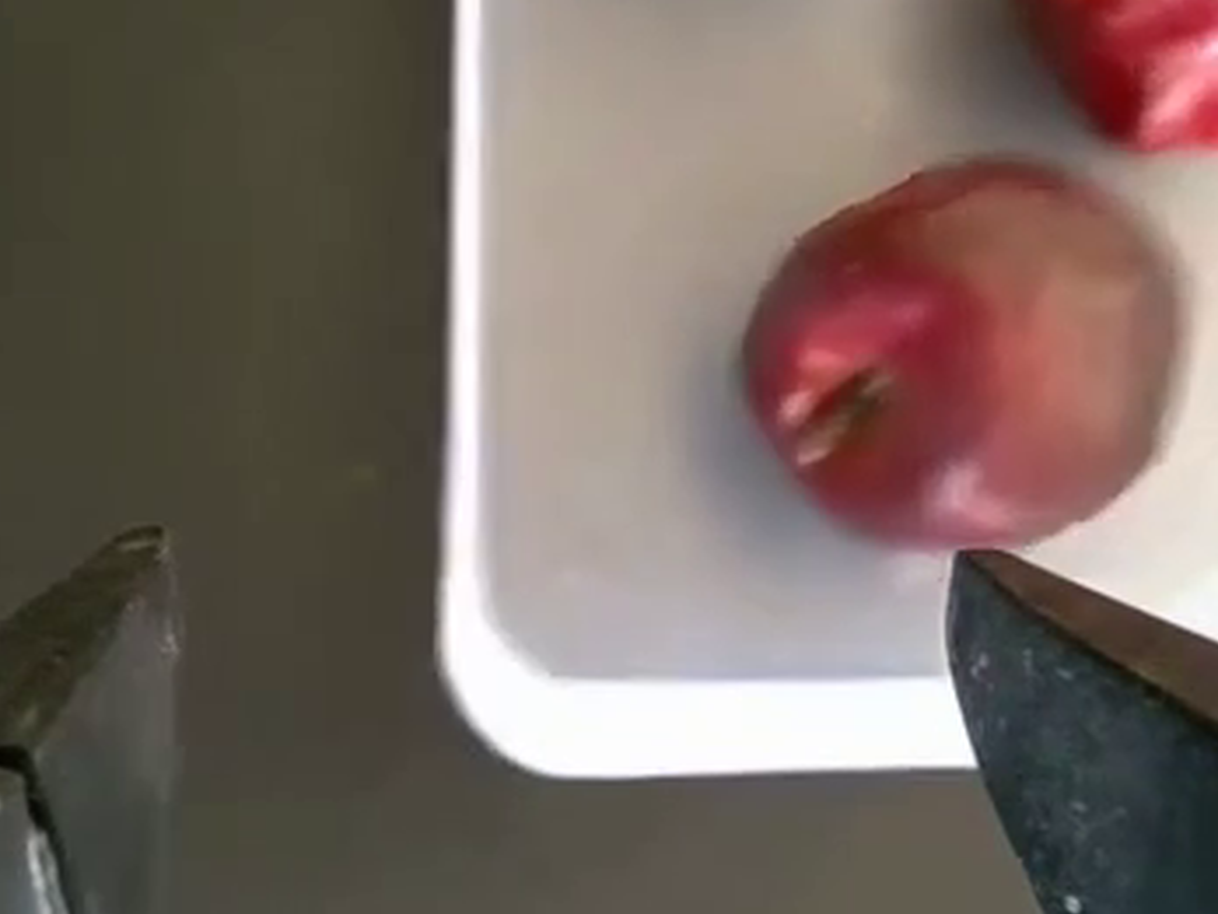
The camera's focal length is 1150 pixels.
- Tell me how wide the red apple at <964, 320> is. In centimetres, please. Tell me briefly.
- Best guess: 7.1 centimeters.
